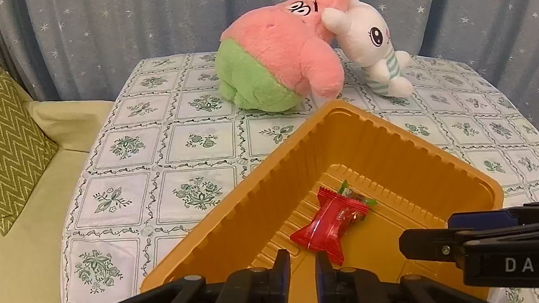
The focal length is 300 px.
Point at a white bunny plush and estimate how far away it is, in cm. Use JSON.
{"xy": [360, 29], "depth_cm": 36.3}
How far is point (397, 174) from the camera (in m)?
0.311
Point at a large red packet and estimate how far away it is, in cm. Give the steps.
Pixel: (336, 211)
Edge pixels: (315, 251), (344, 196)
Apparent size = √((344 − 315)² + (251 − 196)²) = 62 px
Physical size ≈ 5.7 cm
Distance from the camera = focal length × physical size / apparent size = 300 × 5.7 / 62 = 27.6 cm
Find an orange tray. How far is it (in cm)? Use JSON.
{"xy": [417, 183], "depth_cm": 30.2}
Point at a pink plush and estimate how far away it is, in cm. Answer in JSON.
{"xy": [285, 36], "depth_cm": 32.9}
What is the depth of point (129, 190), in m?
0.286
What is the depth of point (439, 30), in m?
0.646
